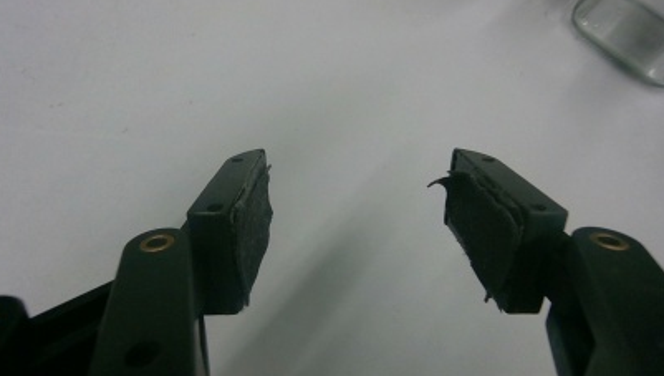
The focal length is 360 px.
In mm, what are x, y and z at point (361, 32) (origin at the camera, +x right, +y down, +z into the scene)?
(16, -83, 189)

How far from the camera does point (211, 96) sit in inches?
6.38

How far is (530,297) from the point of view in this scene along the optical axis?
0.258 feet

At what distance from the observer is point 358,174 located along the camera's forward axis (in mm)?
155

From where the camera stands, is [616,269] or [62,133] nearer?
[616,269]

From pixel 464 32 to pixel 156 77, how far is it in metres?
0.164

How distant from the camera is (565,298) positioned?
0.233 ft

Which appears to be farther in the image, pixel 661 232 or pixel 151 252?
pixel 661 232

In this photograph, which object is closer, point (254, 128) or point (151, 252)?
point (151, 252)

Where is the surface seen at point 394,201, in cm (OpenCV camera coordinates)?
(2.7, 0.6, 15.2)

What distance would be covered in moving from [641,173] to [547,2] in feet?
0.391

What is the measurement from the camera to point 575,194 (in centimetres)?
16.5

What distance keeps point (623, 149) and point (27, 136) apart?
27.4 cm

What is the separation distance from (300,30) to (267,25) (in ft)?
0.056

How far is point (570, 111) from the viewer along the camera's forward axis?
18.6 cm

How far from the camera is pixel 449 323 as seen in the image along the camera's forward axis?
0.134 m

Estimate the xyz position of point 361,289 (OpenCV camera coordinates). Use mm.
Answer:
(11, 38, 135)

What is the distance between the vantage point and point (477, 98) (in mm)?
182

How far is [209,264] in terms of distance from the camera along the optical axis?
0.243ft

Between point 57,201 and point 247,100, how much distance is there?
0.278 feet

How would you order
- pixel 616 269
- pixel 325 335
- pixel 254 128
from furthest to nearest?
1. pixel 254 128
2. pixel 325 335
3. pixel 616 269

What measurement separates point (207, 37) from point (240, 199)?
130 mm

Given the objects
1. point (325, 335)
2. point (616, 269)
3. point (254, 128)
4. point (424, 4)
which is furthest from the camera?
point (424, 4)
